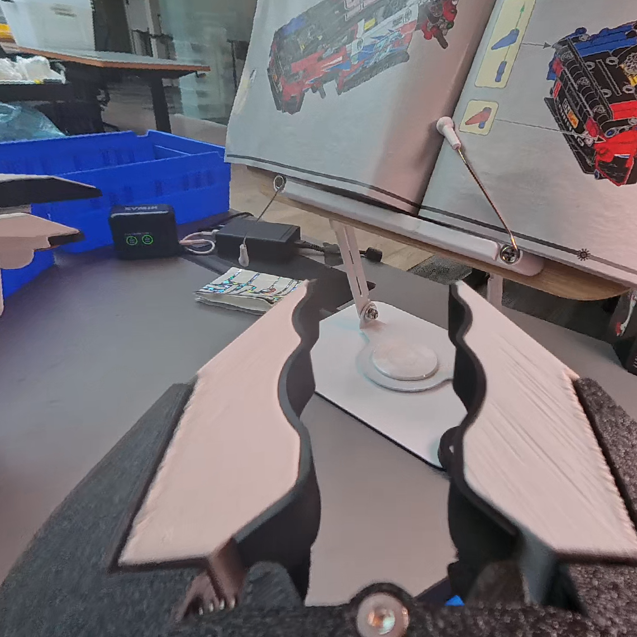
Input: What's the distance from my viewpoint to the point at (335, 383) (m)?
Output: 0.402 meters
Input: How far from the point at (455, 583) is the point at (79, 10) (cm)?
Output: 499.9 centimeters
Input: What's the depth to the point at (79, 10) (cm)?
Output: 405.1 centimeters
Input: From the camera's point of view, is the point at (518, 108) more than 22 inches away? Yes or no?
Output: No
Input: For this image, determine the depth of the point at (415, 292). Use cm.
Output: 56.2 centimeters
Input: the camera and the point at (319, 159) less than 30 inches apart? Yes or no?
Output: Yes
